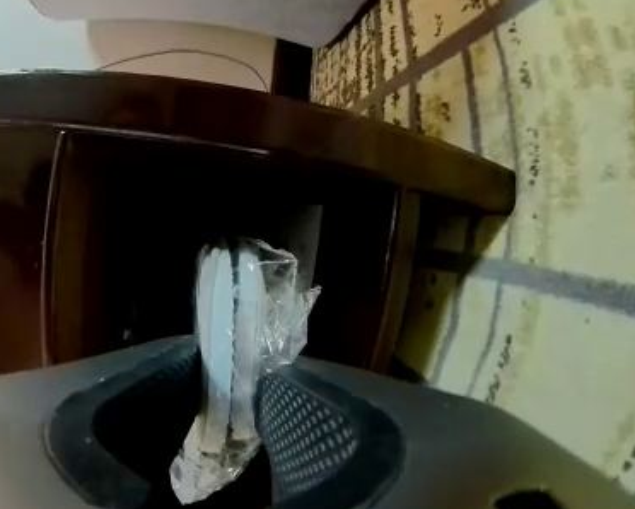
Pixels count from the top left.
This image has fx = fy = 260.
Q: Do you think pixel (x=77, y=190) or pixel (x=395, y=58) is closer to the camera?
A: Pixel (x=77, y=190), it seems.
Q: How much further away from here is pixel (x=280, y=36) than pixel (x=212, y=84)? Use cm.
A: It's 38.0 cm deeper.
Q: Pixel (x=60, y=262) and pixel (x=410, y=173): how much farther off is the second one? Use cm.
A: Pixel (x=410, y=173) sits 5.5 cm further back.
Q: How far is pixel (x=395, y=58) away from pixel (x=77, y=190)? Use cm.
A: Around 41.2 cm, point to point.
